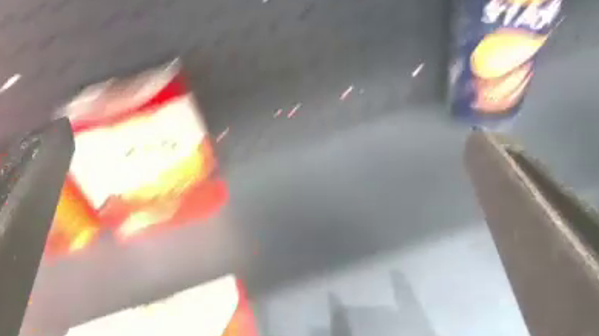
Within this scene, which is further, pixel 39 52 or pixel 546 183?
pixel 39 52

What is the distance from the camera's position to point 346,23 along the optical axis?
17.42 inches

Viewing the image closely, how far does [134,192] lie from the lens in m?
0.412

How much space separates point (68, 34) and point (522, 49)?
0.344 meters

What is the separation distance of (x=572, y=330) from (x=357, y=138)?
430 mm

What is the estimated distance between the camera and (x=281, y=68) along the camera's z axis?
44.8 cm

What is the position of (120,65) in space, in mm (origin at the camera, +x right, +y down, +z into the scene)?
(-141, -82, 386)

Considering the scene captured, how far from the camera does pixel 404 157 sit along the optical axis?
0.498 metres

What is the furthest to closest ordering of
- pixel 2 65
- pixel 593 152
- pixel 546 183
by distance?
pixel 593 152 → pixel 2 65 → pixel 546 183

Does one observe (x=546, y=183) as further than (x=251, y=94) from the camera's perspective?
No

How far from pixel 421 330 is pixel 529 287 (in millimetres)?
297

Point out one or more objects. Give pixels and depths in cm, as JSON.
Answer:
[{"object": "back can", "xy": [513, 0], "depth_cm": 39.1}]

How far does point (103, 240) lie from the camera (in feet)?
1.488

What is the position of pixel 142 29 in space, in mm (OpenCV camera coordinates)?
(-120, -105, 373)

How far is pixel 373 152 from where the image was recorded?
505 mm

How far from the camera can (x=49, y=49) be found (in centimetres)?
35.4

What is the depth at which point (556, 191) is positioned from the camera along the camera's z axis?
0.344 ft

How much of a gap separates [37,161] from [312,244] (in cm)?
35.1
